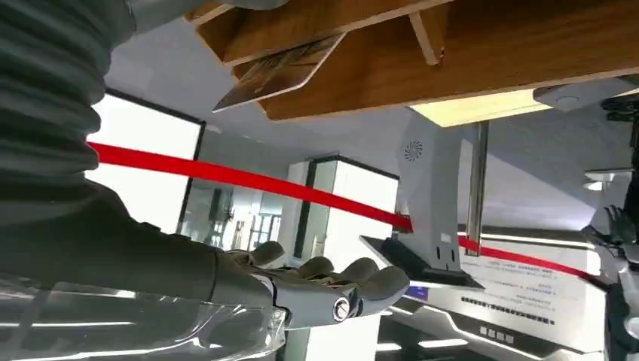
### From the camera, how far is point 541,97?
It's 35 cm away.

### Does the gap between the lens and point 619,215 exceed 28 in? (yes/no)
Yes

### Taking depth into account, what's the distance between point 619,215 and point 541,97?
~153 cm

